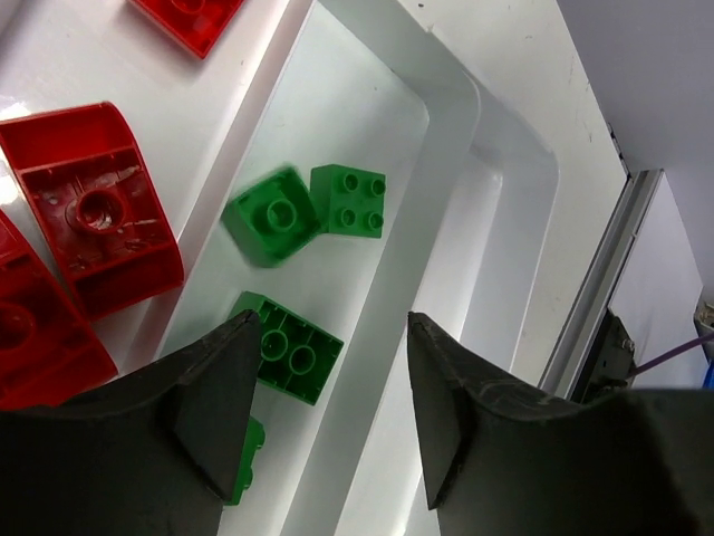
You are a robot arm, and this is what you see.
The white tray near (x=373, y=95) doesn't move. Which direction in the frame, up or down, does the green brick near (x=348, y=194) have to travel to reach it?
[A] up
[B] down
A

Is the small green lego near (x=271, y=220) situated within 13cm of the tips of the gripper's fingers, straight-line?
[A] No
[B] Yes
B

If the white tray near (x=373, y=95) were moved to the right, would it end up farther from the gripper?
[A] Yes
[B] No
A

